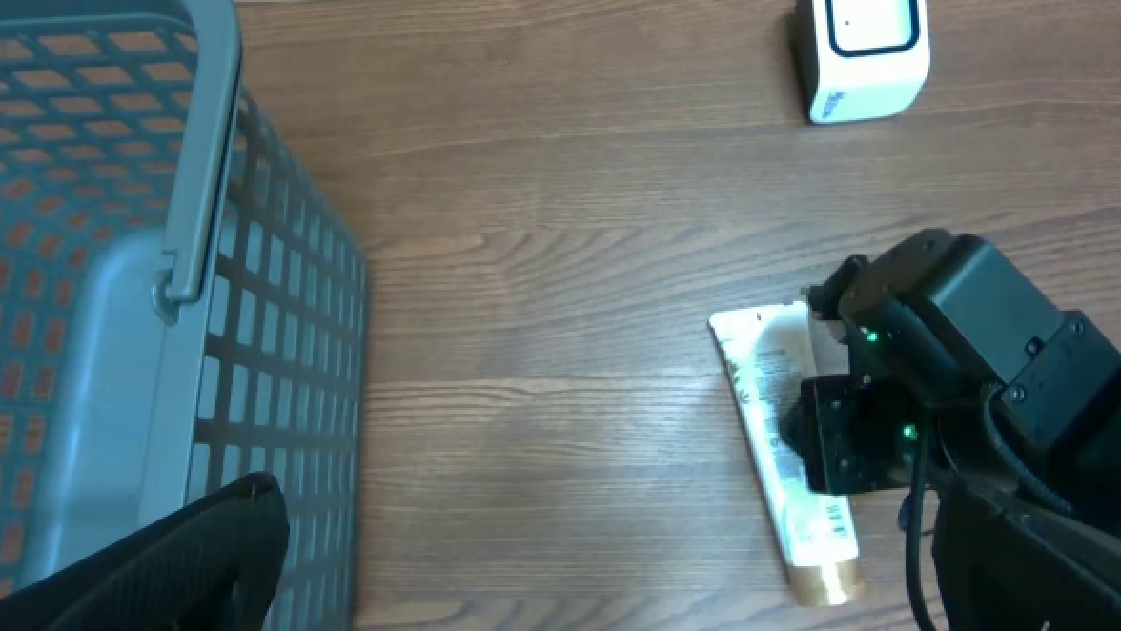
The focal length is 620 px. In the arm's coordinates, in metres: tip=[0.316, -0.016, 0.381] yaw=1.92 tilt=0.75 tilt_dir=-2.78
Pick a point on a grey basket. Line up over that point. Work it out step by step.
Grey basket: pixel (180, 281)
Where the gripper would land: (606, 483)
Gap right in the image ~ -0.157 m
Gap up in the image ~ 0.072 m
Image right, in the arm's axes = (cos(yaw), sin(yaw)) = (cos(1.92), sin(1.92)) = (-0.342, 0.940)
Image up, in the arm's axes = (-sin(yaw), cos(yaw)) = (-0.940, -0.342)
Move = gap right * image right + gap up * image up = -0.157 * (-0.342, 0.940) + 0.072 * (-0.940, -0.342) = (-0.014, -0.172) m
New position = tip + move = (0.316, -0.016) + (-0.014, -0.172) = (0.302, -0.188) m
Distance to move = sqrt((-0.014)**2 + (-0.172)**2) = 0.173 m
Lined up to begin with (within 0.02 m)? 0.173 >= 0.02, so no
